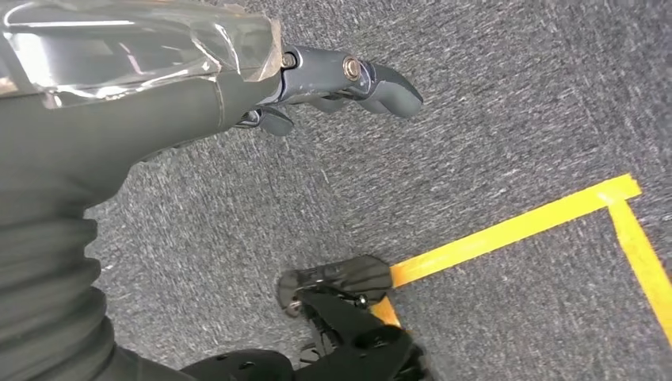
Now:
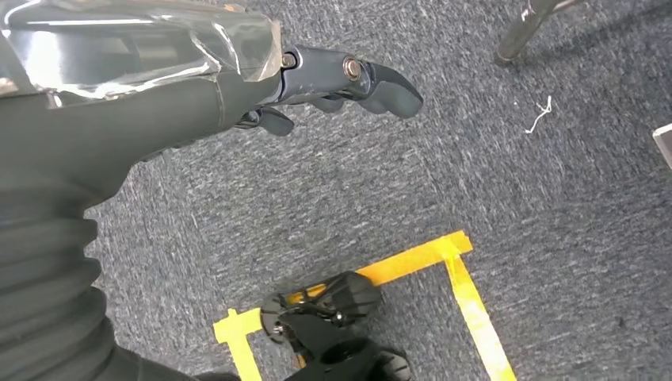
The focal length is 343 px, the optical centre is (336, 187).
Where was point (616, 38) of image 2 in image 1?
out of view
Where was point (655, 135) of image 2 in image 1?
out of view
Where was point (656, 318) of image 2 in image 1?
out of view
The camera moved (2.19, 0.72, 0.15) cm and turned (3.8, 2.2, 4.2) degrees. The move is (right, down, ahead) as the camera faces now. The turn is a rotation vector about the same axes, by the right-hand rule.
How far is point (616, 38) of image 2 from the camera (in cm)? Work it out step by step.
Match in image 1: out of view, so can't triangulate
Estimated depth ≈ 48.9 cm
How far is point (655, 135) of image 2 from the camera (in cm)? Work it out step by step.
Match in image 1: out of view, so can't triangulate
Estimated depth ≈ 48.4 cm
